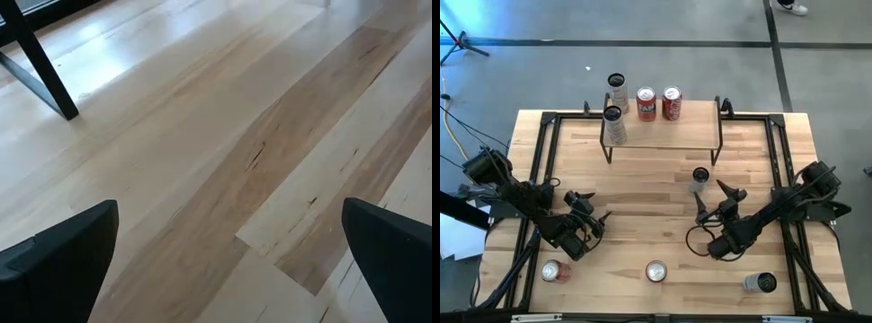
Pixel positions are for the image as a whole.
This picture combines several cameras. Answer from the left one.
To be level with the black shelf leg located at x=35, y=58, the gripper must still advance 0.103 m.
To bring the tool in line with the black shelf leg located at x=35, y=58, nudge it left.
